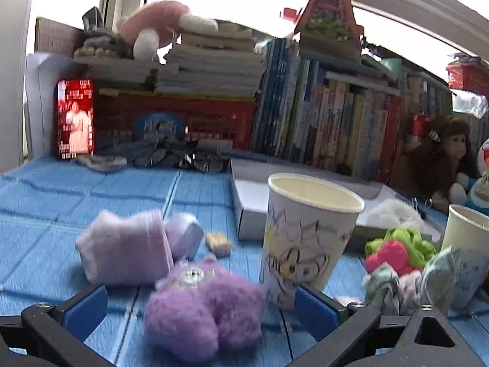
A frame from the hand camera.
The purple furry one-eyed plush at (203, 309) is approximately 72 mm in width.
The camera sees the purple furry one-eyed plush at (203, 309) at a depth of 177 mm.
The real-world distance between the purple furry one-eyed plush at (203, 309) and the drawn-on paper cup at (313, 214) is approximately 91 mm.
